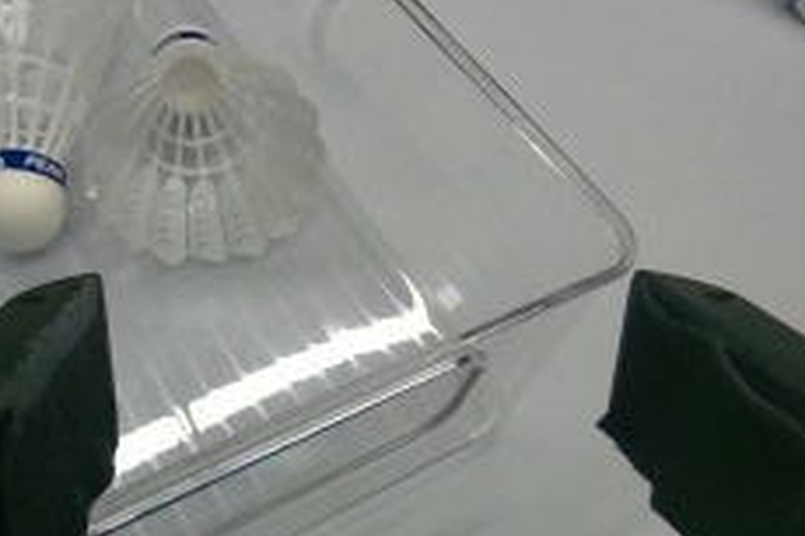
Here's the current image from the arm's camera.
With the gripper opened to 4.4 inches, will the white feathered shuttlecock located at (204, 159) fit between the fingers? Return a boolean. -> true
I'd like the distance from the camera to the white feathered shuttlecock located at (204, 159). Roughly is fine. Don't use digits. -> nine inches
